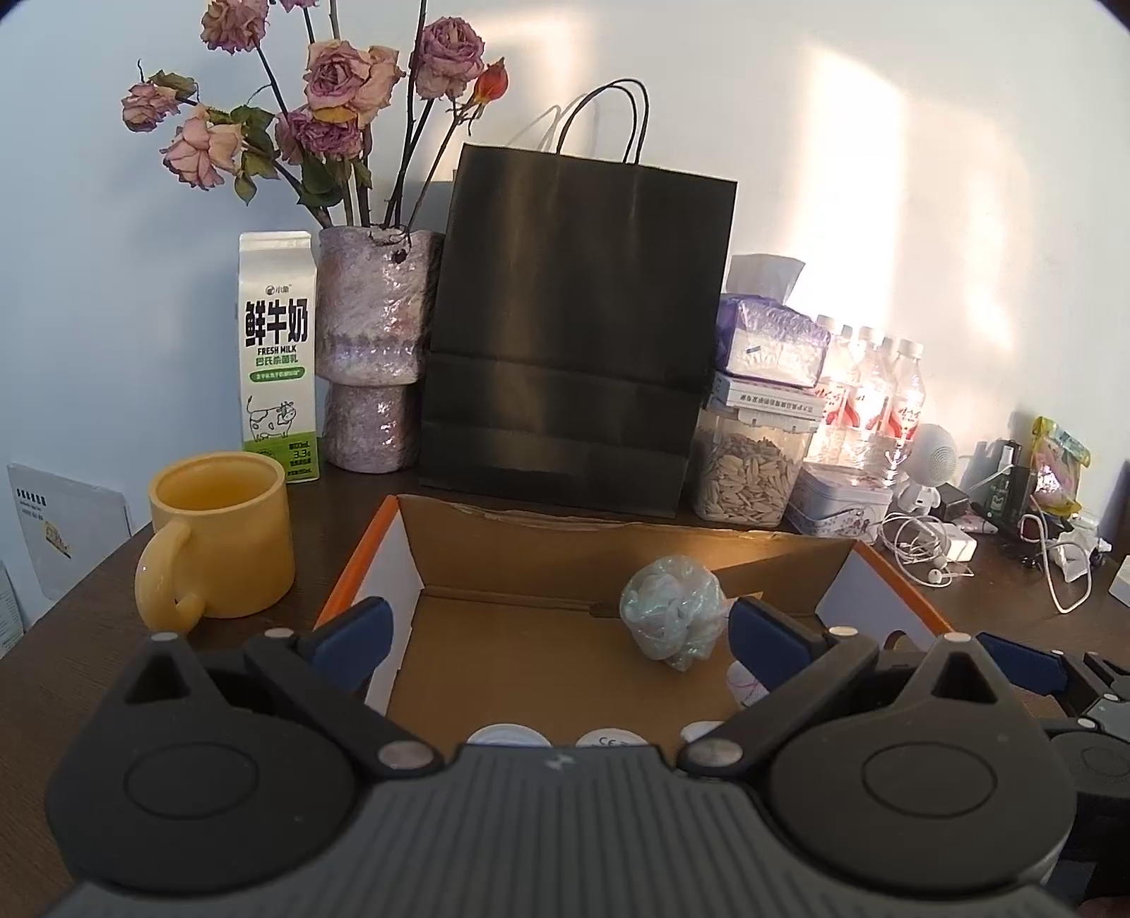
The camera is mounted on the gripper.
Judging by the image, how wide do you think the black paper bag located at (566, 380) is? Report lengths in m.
Approximately 0.253 m.

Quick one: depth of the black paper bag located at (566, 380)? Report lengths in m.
Approximately 0.475 m.

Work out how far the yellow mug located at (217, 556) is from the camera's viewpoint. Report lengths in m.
Approximately 0.254 m.

